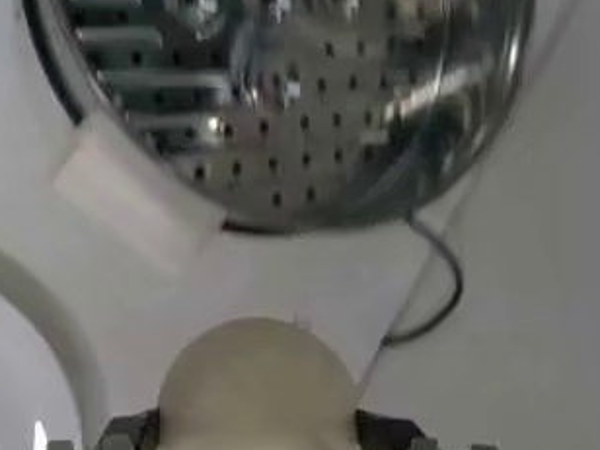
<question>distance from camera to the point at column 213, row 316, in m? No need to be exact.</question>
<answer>around 0.54 meters</answer>
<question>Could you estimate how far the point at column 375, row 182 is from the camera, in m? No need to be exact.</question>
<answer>around 0.41 meters</answer>
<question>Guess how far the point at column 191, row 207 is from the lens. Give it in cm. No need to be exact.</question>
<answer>around 33 centimeters</answer>
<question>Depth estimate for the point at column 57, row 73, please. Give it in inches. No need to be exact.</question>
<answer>around 13 inches</answer>
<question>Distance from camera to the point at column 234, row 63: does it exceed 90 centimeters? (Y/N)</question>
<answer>N</answer>
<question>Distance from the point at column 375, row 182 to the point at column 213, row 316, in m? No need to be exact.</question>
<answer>around 0.20 meters</answer>
